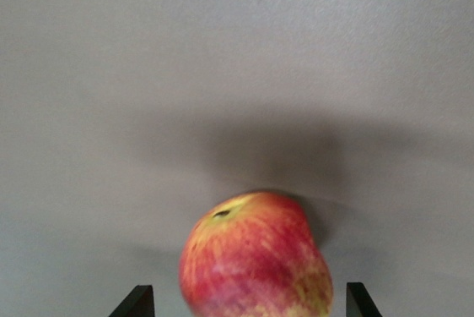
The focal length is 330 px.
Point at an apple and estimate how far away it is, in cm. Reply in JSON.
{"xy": [255, 280], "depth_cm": 12.2}
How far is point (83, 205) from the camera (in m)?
0.20
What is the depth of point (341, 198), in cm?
17.5
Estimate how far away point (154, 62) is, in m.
0.16
